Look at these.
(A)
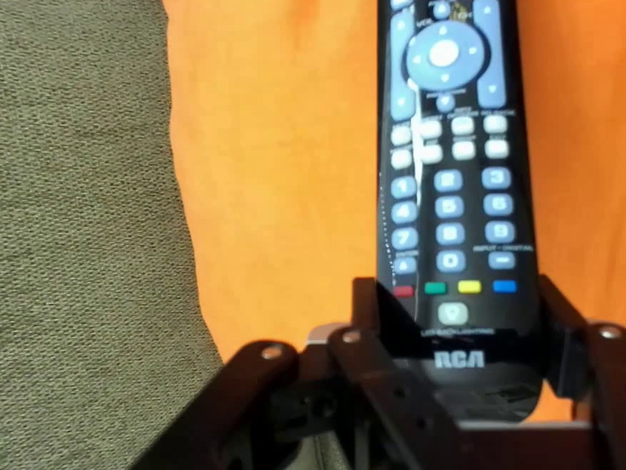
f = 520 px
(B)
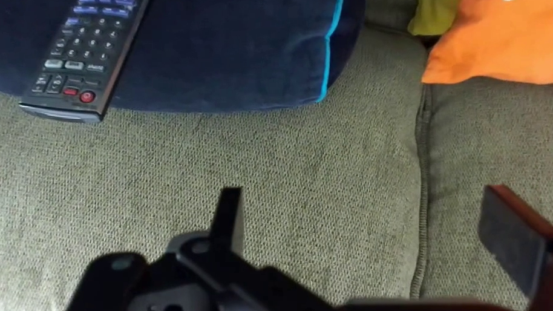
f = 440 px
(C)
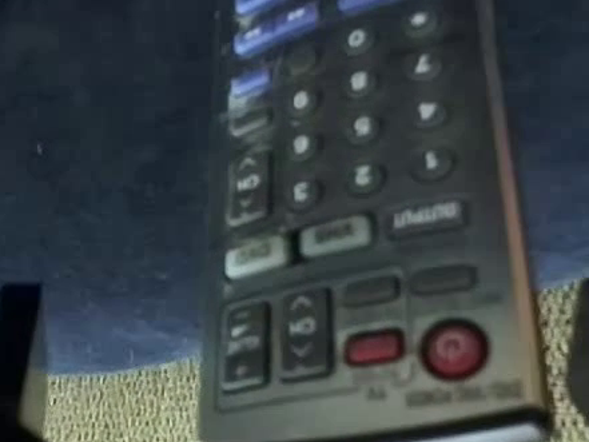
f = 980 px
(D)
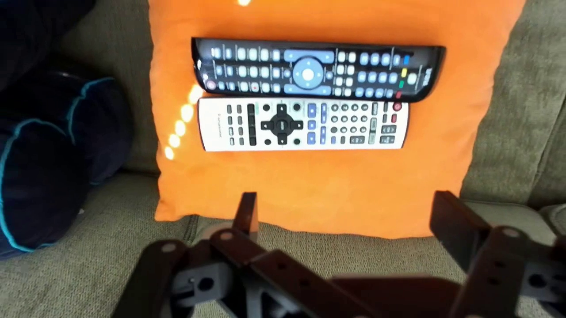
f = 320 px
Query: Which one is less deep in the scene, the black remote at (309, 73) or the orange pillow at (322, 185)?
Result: The black remote, it seems.
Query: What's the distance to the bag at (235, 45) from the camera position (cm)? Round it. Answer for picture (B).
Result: Somewhere near 34 centimetres.
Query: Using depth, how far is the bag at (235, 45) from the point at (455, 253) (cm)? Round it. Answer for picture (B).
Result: About 30 centimetres.
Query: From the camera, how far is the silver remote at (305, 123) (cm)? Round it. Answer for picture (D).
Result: 31 centimetres.
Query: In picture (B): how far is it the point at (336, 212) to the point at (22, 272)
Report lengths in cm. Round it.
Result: I get 28 centimetres.
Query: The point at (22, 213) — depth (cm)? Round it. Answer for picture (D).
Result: Around 33 centimetres.
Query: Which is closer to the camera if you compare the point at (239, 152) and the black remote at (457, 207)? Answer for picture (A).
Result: It looks like the black remote at (457, 207) is nearer.
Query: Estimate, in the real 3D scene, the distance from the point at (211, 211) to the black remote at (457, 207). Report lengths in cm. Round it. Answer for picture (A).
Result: Estimated: 21 centimetres.
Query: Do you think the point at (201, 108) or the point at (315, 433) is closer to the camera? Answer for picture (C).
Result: The point at (315, 433).
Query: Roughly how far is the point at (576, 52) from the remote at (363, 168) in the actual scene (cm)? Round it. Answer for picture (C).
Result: Roughly 7 centimetres.
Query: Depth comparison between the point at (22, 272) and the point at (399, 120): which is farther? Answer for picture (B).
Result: The more distant is the point at (399, 120).
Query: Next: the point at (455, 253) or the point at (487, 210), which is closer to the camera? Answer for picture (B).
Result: I'd say the point at (487, 210).
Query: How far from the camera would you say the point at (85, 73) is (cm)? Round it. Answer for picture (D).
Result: The camera is 45 centimetres from the point at (85, 73).
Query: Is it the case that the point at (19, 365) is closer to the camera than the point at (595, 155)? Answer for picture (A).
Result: no
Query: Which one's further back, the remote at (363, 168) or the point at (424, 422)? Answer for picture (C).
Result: The remote at (363, 168) sits farther back.
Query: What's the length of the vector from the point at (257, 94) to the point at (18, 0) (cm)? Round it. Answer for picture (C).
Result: Straight line: 9 centimetres.
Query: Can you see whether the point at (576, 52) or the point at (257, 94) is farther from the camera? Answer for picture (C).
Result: The point at (576, 52), by depth.
